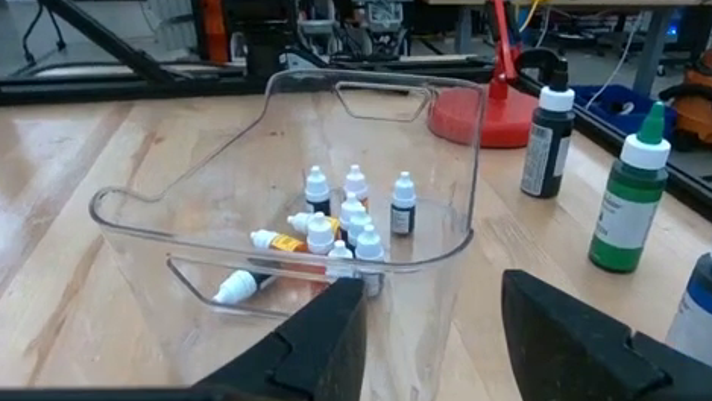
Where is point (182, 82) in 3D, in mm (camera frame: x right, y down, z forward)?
(-232, -159, 679)

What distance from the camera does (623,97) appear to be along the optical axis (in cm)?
224.3

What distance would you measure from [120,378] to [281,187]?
0.222 meters

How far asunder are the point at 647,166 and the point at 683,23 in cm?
304.7

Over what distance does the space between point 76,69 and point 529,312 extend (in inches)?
30.96

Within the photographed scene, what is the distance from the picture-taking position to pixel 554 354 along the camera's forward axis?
0.255ft

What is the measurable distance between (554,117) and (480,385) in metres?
0.240

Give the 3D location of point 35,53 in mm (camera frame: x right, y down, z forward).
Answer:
(-1895, -869, 3023)

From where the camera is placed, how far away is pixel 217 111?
0.641 metres

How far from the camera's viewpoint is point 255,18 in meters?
0.655

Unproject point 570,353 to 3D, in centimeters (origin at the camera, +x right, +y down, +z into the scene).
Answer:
(3.3, 2.3, 7.3)

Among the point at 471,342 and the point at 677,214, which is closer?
the point at 471,342

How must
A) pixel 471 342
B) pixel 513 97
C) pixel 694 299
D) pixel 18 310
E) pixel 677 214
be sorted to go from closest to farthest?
pixel 694 299 → pixel 471 342 → pixel 18 310 → pixel 677 214 → pixel 513 97

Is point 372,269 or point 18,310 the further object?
point 18,310

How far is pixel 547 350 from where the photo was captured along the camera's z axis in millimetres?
80

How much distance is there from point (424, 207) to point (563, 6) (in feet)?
6.112

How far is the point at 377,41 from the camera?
189.6 centimetres

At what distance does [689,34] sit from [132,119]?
3062 mm

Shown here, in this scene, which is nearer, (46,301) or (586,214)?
(46,301)

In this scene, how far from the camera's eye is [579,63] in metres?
3.024

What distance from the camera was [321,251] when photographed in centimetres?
31.4

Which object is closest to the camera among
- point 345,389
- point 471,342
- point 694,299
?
point 345,389

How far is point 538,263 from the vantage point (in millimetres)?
350
